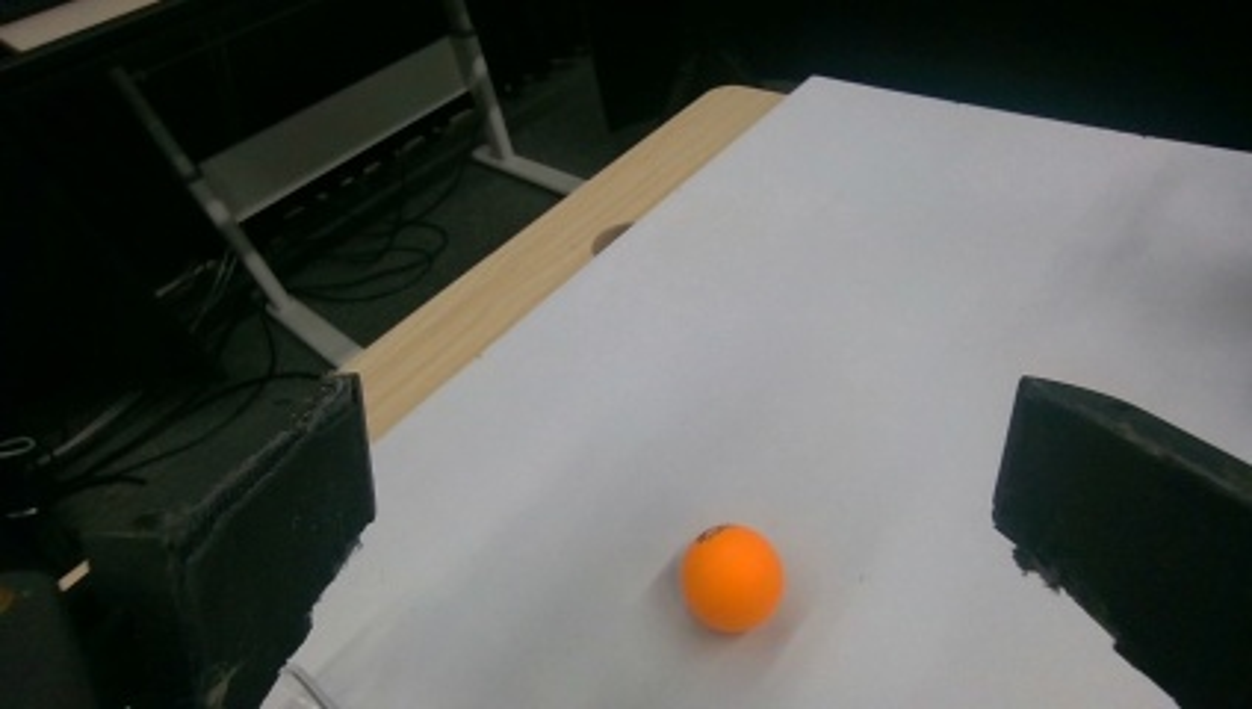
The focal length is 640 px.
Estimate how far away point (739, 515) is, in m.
0.297
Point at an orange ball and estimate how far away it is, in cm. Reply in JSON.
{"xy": [733, 565], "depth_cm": 24.2}
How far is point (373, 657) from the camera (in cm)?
28.0
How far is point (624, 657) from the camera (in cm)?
26.3
